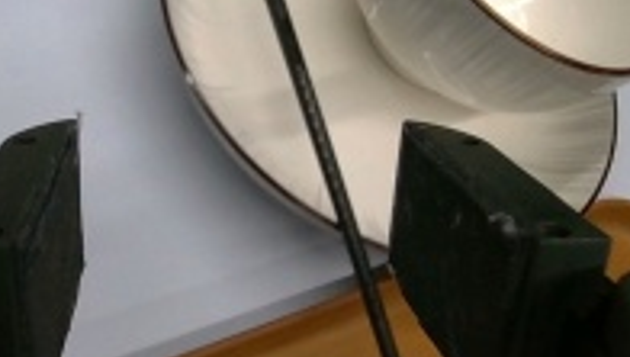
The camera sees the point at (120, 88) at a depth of 9.0 in.
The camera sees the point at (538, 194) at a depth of 3.6 in.
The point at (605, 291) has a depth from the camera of 3.3 in.
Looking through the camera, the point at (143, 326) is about 7.9 in away.
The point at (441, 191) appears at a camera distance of 3.9 in.
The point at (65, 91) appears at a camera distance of 8.6 in.
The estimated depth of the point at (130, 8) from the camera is 9.6 in.
